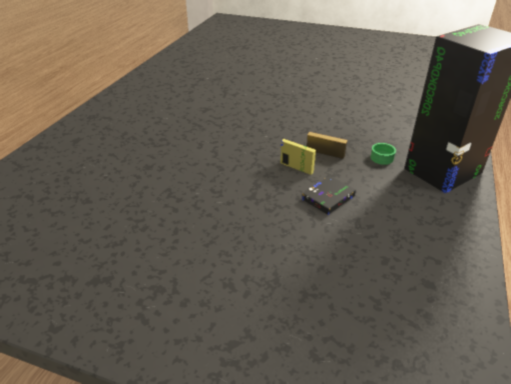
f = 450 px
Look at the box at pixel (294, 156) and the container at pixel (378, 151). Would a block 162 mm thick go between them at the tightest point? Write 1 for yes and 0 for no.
0
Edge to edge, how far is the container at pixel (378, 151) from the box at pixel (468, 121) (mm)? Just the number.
23
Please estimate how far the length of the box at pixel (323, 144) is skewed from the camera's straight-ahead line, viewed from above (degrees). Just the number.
65
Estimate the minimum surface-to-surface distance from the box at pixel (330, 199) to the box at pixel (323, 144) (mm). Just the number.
74
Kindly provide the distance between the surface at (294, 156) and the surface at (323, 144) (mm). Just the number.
68
